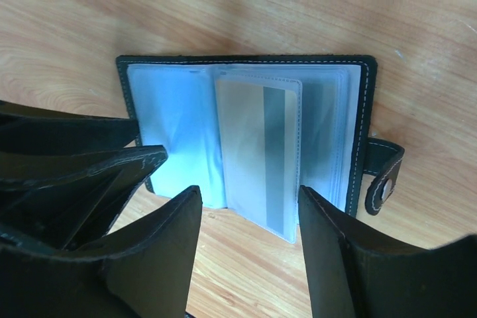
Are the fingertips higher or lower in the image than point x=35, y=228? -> Higher
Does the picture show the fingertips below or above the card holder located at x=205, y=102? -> Below
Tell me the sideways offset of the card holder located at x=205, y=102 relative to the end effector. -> Left by 1.9 cm
